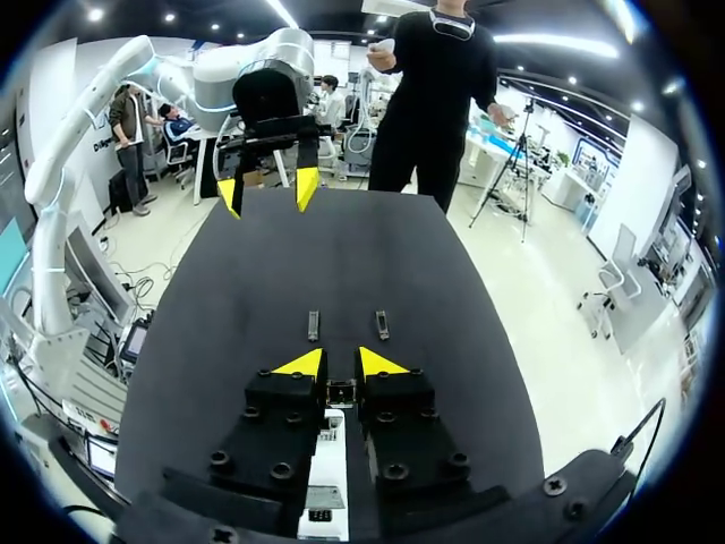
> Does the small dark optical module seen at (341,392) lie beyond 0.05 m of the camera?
Yes
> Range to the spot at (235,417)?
0.250 m
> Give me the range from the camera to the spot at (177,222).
1.792 m
